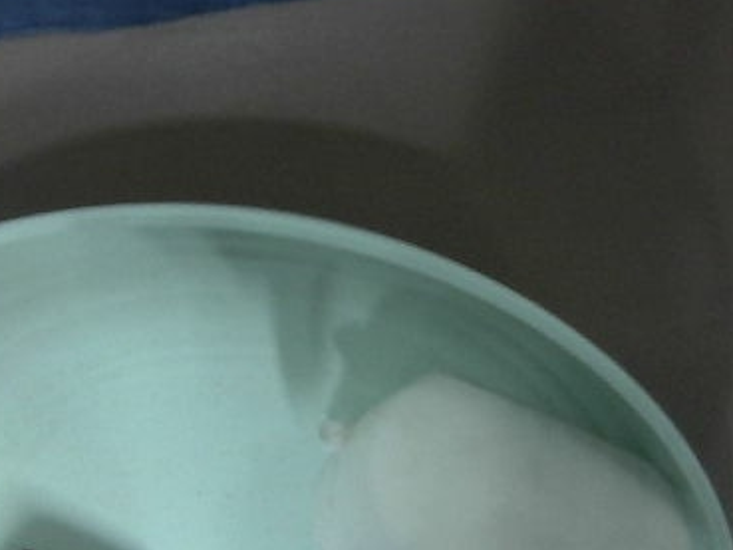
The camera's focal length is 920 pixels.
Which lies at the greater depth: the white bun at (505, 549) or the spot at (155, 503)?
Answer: spot at (155, 503)
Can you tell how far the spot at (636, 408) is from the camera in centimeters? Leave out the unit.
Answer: 15.1
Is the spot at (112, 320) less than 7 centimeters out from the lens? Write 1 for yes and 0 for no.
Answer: 0
